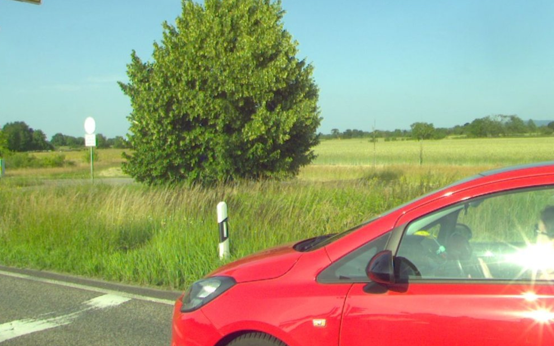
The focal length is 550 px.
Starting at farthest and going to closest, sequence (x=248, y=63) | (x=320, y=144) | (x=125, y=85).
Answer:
1. (x=320, y=144)
2. (x=125, y=85)
3. (x=248, y=63)

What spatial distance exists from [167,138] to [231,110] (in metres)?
2.31

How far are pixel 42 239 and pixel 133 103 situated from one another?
11161 millimetres

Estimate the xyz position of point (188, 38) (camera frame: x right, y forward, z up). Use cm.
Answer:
(-297, 1795, 432)

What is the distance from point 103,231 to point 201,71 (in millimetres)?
10069

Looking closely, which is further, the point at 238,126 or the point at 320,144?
the point at 320,144

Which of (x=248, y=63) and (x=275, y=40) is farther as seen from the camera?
(x=275, y=40)

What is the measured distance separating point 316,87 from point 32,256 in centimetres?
1307

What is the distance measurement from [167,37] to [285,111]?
4564mm

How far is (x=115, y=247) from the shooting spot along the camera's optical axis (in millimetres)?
7933

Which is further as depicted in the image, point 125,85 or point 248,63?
point 125,85

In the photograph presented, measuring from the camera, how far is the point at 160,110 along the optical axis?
17399 millimetres

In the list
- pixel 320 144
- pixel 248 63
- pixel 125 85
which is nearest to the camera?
pixel 248 63

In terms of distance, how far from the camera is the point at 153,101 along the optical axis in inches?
681

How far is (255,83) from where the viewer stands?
56.2 feet

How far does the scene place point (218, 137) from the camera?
1796 cm

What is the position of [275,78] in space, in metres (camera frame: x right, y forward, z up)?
(-0.05, 17.98, 3.01)

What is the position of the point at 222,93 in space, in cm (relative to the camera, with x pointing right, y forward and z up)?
(-188, 1847, 259)

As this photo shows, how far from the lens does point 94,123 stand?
67.2 ft

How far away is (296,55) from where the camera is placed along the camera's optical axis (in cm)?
1854

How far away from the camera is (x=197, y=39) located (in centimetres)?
1728

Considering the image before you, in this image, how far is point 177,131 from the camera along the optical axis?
17829mm

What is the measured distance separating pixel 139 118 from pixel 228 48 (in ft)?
11.8
